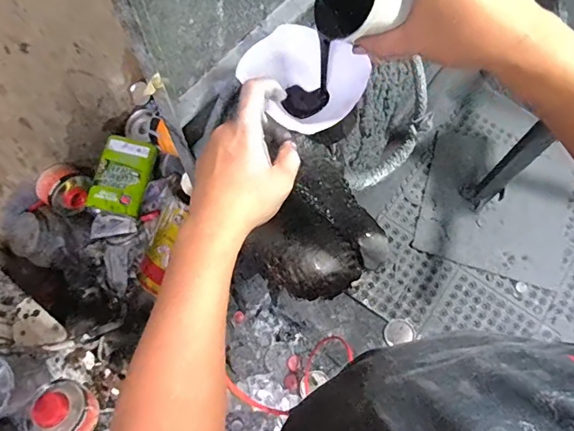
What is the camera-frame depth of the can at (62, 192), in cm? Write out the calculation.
Edges: (34, 184), (91, 184)
Physical span across the line of sight ≈ 12.1 cm
Span in the image = 91 - 34 = 57 px
Focal length ≈ 440 px
Distance from the camera = focal length * physical span / span in the image = 440 * 12.1 / 57 = 93.4 cm
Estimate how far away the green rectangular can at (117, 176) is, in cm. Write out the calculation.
Edges: (134, 141), (110, 213)
Physical span across the line of sight ≈ 17.1 cm
Span in the image = sqrt((134 - 110)^2 + (213 - 141)^2) = 76 px
Distance from the camera = focal length * physical span / span in the image = 440 * 17.1 / 76 = 99.0 cm
